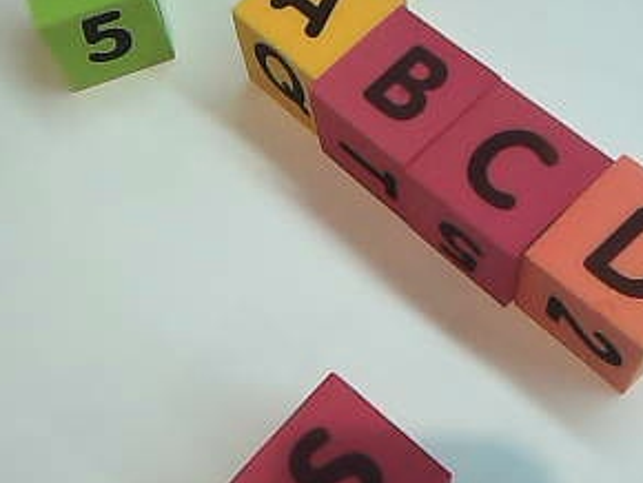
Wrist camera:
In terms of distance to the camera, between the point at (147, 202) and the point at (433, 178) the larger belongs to the point at (147, 202).
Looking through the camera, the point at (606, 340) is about 34.7cm away.
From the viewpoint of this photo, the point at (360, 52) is 38.4cm away.
